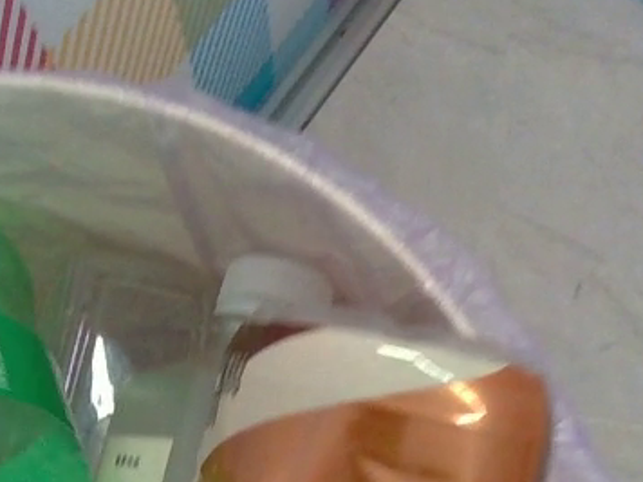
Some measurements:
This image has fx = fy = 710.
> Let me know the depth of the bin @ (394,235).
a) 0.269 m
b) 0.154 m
b
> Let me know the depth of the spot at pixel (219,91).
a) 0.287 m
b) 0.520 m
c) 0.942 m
b
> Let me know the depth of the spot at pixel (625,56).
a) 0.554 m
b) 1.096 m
a
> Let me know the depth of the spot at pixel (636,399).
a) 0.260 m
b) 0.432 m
b
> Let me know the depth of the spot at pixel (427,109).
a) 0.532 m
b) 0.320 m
a
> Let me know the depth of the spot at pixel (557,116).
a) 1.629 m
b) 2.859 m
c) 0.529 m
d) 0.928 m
c
